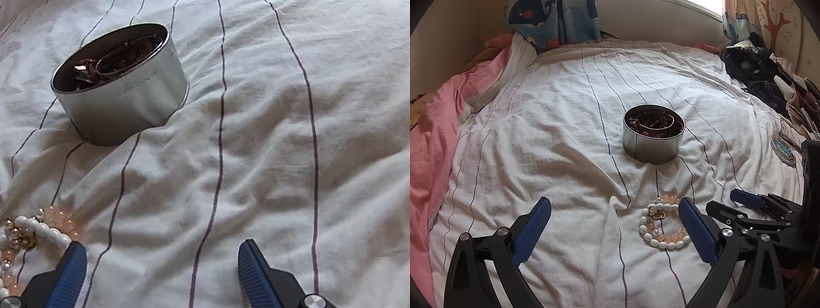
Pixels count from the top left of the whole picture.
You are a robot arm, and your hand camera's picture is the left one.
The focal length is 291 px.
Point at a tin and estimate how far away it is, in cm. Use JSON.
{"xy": [121, 85], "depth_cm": 16.6}
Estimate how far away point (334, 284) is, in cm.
9.7
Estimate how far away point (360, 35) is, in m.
0.170
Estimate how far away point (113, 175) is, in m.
0.157
